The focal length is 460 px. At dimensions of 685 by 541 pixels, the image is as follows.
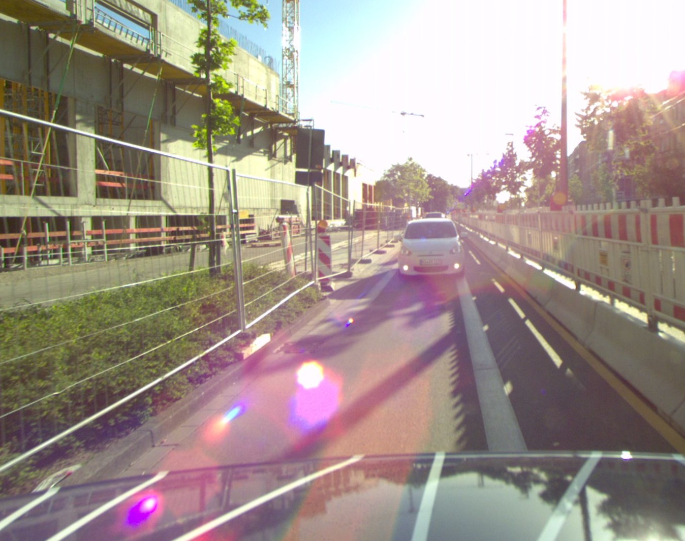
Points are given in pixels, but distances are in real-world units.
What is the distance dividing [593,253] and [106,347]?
4.99 m

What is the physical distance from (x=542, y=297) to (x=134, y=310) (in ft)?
19.3

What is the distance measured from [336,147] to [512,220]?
3416 cm

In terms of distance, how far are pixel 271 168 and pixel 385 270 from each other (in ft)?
63.8

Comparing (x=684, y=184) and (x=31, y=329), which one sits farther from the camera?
(x=684, y=184)

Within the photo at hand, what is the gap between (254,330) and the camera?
5.91 metres

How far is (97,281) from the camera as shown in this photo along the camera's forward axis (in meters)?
13.0

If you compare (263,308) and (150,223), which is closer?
(263,308)

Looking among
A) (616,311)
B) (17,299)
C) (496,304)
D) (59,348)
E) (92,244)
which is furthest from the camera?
(92,244)

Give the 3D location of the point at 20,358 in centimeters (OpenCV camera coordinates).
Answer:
(-271, 73, 489)

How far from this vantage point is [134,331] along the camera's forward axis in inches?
211

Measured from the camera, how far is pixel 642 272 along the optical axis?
3.51 m

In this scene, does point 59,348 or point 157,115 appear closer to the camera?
point 59,348

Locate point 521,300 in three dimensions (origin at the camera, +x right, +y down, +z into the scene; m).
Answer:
(3.46, 0.59, 8.42)

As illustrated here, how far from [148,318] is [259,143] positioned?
85.0ft

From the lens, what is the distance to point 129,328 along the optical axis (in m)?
5.29

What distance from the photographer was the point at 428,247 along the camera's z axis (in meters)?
11.2

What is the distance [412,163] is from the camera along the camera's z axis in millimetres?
52185

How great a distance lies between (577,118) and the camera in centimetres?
1138

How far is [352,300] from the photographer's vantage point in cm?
969

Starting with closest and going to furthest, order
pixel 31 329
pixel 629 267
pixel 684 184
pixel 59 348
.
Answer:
pixel 629 267
pixel 59 348
pixel 31 329
pixel 684 184

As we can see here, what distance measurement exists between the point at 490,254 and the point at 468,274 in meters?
3.59

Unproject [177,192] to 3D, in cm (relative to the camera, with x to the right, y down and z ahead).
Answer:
(-732, -374, 2356)
